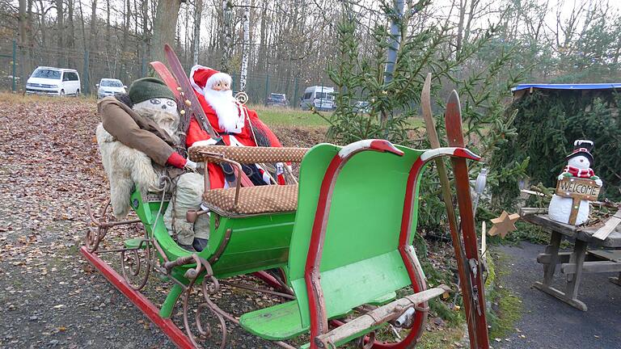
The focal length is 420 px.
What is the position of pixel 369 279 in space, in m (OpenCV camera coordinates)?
(0.29, 0.52, 2.10)

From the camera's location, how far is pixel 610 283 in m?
5.26

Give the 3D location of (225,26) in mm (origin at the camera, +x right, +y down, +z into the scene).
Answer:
(-2375, -4132, 11797)

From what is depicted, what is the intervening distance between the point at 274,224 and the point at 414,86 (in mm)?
2643

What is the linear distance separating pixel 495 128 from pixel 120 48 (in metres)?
26.9

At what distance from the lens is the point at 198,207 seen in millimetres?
3039

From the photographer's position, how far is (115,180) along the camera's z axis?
3.07 metres

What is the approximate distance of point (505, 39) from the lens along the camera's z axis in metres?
15.6

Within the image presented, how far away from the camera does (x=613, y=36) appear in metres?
13.2

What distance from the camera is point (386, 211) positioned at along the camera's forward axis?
216cm

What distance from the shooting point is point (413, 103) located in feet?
16.3

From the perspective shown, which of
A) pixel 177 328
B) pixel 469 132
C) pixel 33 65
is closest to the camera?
pixel 177 328

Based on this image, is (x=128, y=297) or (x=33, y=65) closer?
(x=128, y=297)

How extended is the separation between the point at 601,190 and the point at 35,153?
32.6 ft

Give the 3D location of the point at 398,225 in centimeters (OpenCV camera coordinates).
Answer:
(46, 27, 224)

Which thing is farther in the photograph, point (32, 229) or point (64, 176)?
point (64, 176)

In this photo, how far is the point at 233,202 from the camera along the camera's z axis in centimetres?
228

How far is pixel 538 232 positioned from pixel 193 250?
5940mm

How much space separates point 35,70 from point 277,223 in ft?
62.0

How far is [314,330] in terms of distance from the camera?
1.70 meters

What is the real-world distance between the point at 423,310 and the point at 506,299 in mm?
2740

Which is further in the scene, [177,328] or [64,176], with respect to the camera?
[64,176]

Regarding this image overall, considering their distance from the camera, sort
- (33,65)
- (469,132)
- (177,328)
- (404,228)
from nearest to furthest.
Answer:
(404,228) → (177,328) → (469,132) → (33,65)
